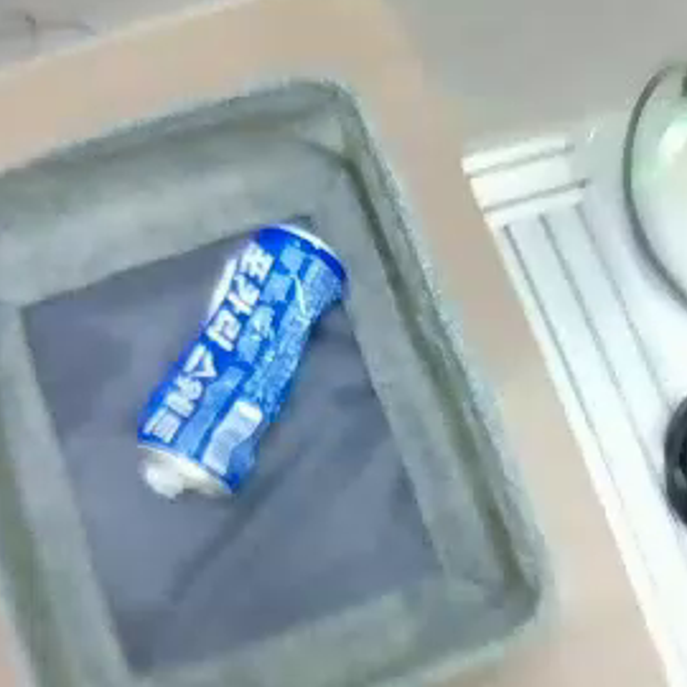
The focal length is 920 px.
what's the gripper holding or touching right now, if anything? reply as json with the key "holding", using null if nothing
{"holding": null}
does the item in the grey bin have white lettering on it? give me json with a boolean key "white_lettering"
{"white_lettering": true}
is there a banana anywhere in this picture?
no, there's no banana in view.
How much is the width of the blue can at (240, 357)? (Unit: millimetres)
About 50 mm.
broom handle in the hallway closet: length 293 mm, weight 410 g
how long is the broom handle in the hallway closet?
the broom handle is 293 mm long.
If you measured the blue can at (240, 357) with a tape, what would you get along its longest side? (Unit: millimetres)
close to 140 mm
